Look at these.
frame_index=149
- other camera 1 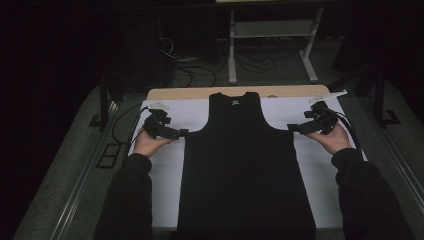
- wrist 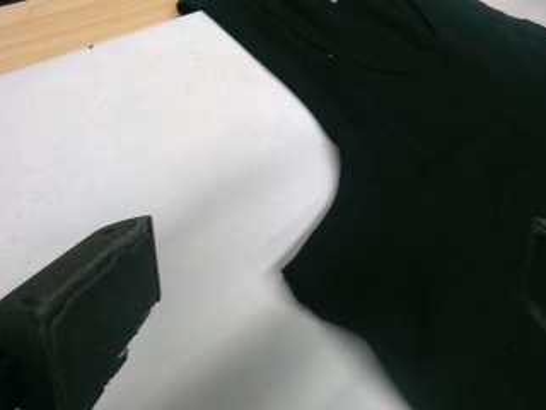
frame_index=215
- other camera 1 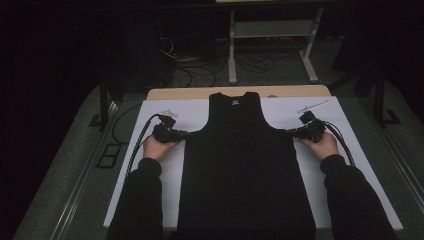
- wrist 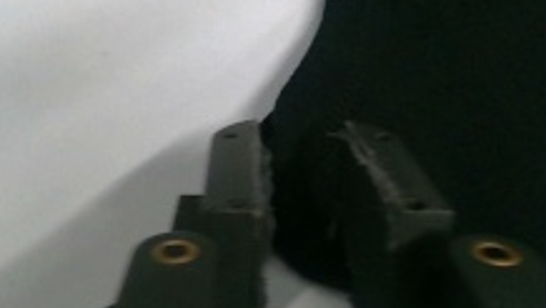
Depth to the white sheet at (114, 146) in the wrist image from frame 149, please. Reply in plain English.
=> About 20.0 cm.
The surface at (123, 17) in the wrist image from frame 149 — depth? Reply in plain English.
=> It's about 28.8 cm away.
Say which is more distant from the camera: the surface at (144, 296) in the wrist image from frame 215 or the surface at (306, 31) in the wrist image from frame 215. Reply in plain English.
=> The surface at (306, 31) in the wrist image from frame 215 sits farther back.
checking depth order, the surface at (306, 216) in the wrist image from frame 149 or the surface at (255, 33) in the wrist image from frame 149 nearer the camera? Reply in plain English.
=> It's the surface at (306, 216) in the wrist image from frame 149.
